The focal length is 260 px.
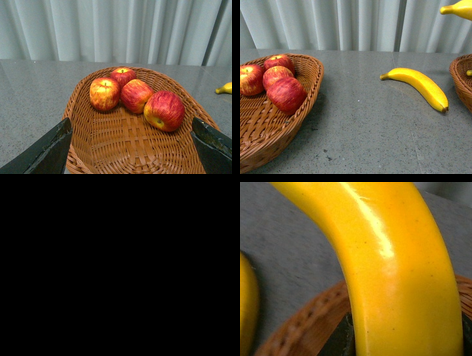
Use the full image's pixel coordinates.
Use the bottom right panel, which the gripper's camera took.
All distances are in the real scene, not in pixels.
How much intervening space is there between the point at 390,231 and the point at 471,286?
17.9 cm

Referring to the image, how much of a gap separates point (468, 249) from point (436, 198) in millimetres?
101

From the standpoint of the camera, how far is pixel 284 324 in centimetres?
19.4

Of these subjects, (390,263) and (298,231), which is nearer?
(390,263)

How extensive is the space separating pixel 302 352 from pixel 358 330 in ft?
0.45

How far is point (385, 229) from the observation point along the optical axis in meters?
0.07

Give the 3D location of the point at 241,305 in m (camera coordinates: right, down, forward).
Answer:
(-0.097, 0.031, 0.227)

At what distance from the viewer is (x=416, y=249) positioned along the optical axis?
0.243ft

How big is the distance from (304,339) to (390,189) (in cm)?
15.2

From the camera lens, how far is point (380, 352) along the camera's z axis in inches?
2.91

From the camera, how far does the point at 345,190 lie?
0.08 metres

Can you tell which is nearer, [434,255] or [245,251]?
[434,255]

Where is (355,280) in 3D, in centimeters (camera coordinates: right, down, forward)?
(0.0, 0.4, 7.9)

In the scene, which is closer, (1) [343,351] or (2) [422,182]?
(1) [343,351]

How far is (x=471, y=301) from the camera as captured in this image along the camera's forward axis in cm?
23.1

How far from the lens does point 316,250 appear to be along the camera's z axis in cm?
30.8

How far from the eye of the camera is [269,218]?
327 millimetres
